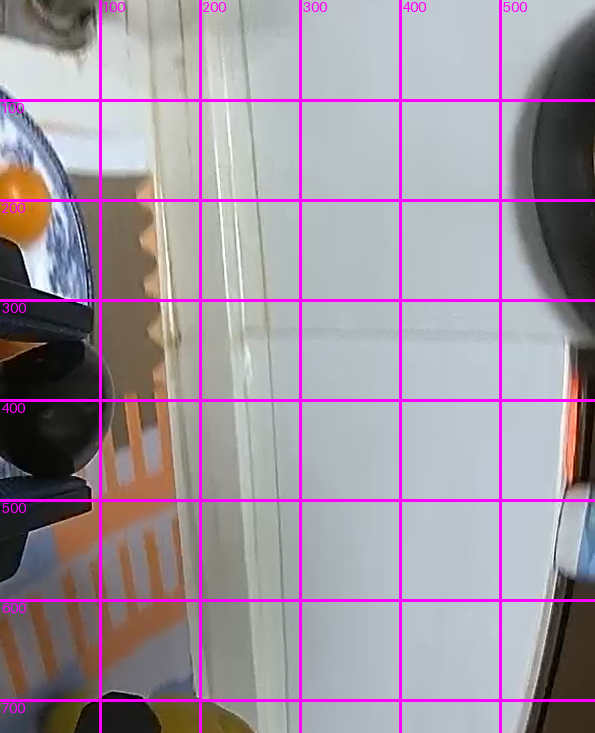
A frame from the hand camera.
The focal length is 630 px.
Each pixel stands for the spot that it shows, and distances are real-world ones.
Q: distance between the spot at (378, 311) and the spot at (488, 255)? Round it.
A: 3 inches
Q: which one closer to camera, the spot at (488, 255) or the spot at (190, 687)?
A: the spot at (488, 255)
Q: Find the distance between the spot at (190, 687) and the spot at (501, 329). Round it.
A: 13 inches
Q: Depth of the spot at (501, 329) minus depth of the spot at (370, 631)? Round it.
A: -3 inches
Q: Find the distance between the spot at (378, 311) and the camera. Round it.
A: 14 inches
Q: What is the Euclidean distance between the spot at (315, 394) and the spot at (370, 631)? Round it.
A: 7 inches
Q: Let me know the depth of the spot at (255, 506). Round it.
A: 16 inches
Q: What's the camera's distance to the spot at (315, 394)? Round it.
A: 15 inches
